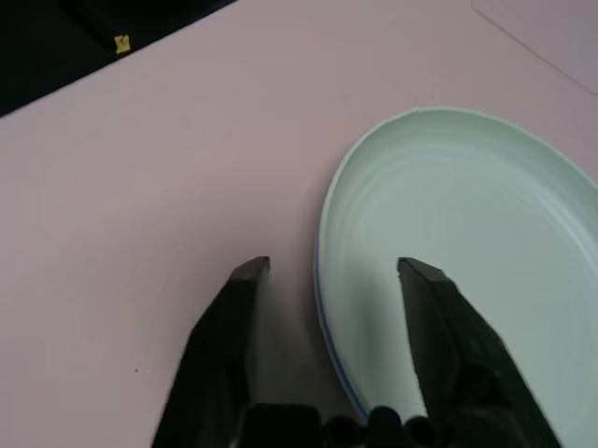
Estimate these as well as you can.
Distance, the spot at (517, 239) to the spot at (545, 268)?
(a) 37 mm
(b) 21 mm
b
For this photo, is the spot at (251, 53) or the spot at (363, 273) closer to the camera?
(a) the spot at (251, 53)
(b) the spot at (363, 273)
b
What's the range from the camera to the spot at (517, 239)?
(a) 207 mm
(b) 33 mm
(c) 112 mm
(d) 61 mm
a
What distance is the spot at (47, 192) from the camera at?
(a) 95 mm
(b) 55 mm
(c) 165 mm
c
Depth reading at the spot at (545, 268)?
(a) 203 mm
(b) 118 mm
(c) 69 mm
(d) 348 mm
a
